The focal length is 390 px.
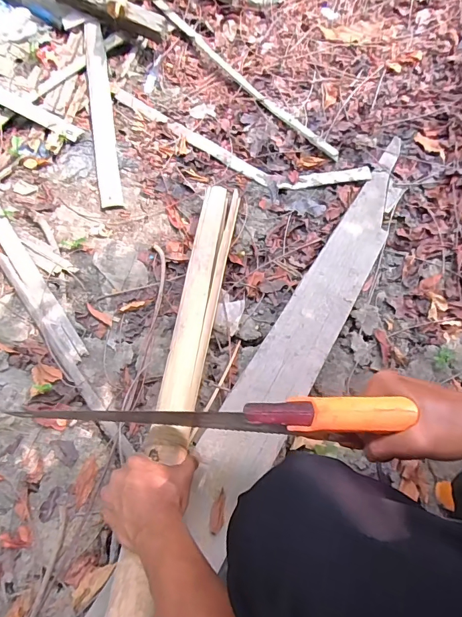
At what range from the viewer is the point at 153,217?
826 millimetres

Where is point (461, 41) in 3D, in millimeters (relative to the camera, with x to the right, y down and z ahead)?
(644, -746, 1085)

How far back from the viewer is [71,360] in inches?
26.12

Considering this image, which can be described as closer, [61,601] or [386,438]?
[386,438]

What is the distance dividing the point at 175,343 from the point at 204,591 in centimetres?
33.9

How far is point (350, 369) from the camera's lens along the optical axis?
67.7 centimetres

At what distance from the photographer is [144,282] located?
0.76 metres

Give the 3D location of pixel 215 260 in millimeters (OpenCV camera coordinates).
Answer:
(-26, -84, 679)

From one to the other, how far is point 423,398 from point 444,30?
4.133ft

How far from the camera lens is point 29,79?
982mm

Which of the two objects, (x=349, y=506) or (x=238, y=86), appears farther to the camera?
(x=238, y=86)

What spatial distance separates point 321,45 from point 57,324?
101.2 cm

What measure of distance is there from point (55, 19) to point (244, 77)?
559 millimetres

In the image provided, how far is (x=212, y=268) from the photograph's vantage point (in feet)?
2.18

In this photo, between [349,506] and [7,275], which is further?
[7,275]

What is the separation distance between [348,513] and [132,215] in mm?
742

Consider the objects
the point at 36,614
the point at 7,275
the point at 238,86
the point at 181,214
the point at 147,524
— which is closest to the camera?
the point at 147,524

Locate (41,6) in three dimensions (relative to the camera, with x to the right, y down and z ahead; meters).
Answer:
(-0.531, -0.843, 1.085)

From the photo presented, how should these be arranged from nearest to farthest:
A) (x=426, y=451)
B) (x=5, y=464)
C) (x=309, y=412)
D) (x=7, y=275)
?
1. (x=426, y=451)
2. (x=309, y=412)
3. (x=5, y=464)
4. (x=7, y=275)

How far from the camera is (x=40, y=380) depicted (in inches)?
25.71

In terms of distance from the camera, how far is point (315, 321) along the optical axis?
0.65 meters

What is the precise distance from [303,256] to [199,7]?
932 mm

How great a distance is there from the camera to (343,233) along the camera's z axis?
2.438 feet
